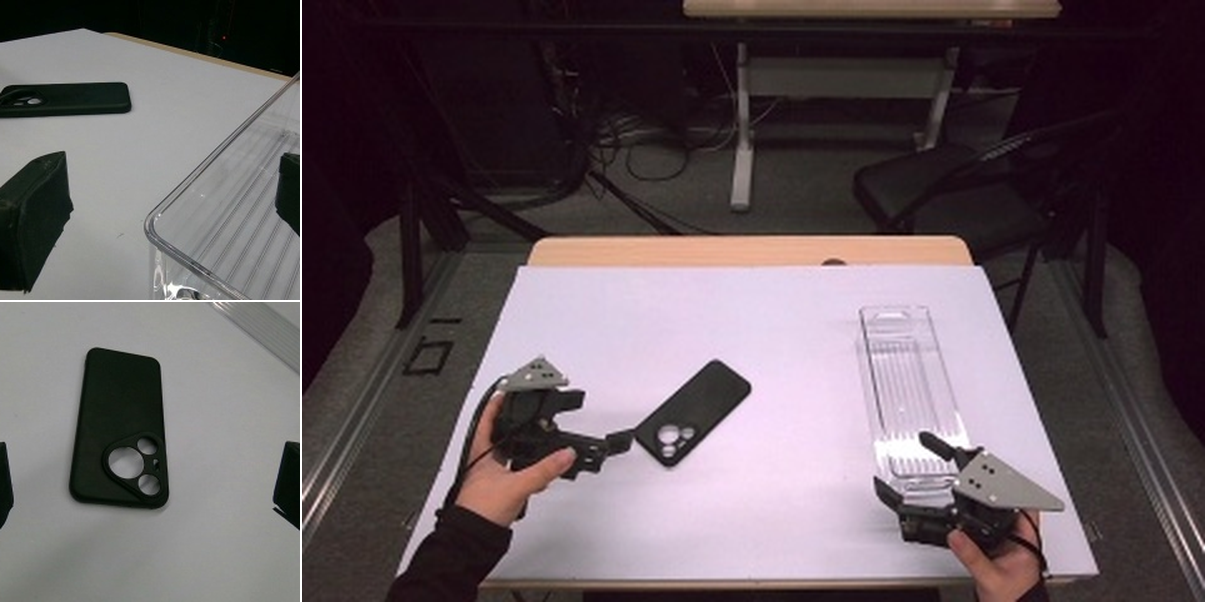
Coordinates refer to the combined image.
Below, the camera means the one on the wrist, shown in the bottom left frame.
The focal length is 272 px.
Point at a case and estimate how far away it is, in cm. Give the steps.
Position in the image: (121, 420)
Edge pixels: (78, 423), (164, 432)
Apparent size = sqrt((164 - 78)**2 + (432 - 423)**2) = 86 px
Actual size ~ 7.5 cm
Depth = focal length * actual size / apparent size = 272 * 7.5 / 86 = 23.7 cm
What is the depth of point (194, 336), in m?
0.34
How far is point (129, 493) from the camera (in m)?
0.21
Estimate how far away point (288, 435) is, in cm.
28.9
